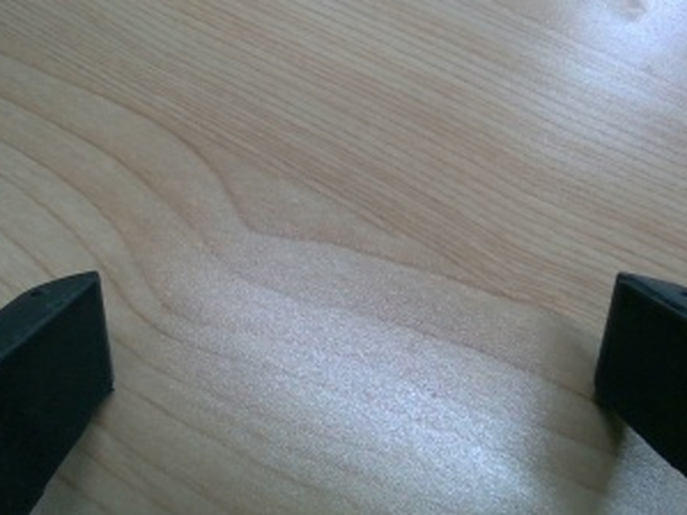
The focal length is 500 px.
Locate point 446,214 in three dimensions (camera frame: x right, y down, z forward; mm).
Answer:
(24, -10, 118)

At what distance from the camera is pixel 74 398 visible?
0.239ft

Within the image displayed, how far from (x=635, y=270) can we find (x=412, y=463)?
2.60 inches

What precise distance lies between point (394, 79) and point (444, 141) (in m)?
0.024

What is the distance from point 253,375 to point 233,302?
0.017 metres

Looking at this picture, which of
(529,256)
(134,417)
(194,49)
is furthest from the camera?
(194,49)

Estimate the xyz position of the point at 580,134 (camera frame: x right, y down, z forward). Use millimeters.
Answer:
(59, -31, 131)

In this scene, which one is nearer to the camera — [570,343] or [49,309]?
[49,309]

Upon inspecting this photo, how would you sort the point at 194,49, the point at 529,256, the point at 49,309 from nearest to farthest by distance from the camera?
the point at 49,309 → the point at 529,256 → the point at 194,49

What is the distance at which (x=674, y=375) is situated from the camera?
0.074 m

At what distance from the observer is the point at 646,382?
7.8 centimetres

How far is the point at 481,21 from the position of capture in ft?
0.481

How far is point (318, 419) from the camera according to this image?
96 mm

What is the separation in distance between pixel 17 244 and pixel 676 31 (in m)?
0.184

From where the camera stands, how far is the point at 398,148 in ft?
0.412

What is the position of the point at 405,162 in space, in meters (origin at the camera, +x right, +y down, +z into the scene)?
(0.015, -0.023, 0.124)

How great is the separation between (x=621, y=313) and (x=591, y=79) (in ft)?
0.274

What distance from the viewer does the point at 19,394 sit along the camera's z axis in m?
0.061

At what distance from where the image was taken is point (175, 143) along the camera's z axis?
122mm

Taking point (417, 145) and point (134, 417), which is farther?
point (417, 145)

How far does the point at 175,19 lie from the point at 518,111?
9.9 centimetres

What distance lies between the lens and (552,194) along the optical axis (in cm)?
12.2

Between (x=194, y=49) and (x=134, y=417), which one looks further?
(x=194, y=49)
